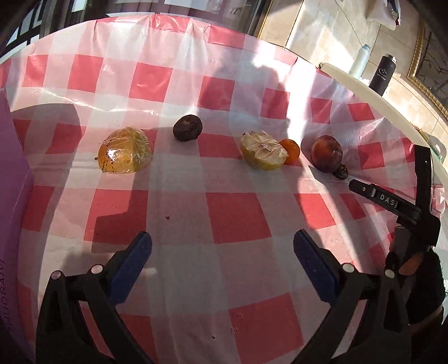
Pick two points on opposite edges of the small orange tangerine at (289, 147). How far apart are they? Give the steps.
Physical size ~ 3.7 cm
Endpoints: (287, 138), (294, 163)
Size in pixels = sqrt((294 - 287)**2 + (163 - 138)**2) = 26 px
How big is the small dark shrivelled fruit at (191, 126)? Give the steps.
Physical size ~ 3.8 cm
Endpoints: (172, 131), (202, 124)
Size in pixels = sqrt((202 - 172)**2 + (131 - 124)**2) = 31 px
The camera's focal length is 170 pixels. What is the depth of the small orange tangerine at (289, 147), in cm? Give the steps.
Distance from the camera = focal length * physical size / size in pixels = 170 * 3.7 / 26 = 24.2 cm
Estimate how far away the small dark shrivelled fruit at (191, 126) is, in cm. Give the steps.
Distance from the camera = focal length * physical size / size in pixels = 170 * 3.8 / 31 = 20.8 cm
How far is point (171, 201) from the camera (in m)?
0.153
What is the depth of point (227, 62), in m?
0.216
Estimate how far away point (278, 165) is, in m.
0.198
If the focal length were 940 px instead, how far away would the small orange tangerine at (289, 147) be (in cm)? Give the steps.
Distance from the camera = focal length * physical size / size in pixels = 940 * 3.7 / 26 = 133.8 cm
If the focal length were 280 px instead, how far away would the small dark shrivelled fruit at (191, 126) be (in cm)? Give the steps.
Distance from the camera = focal length * physical size / size in pixels = 280 * 3.8 / 31 = 34.3 cm
